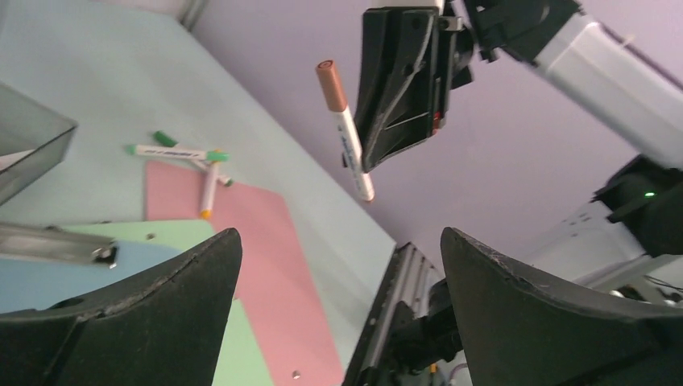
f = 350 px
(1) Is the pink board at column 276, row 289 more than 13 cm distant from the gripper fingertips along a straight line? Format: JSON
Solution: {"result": true}
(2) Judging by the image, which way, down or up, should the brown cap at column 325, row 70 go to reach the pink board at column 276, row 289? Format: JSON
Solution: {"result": "down"}
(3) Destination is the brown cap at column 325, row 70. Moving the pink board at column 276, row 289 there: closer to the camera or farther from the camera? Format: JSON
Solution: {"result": "closer"}
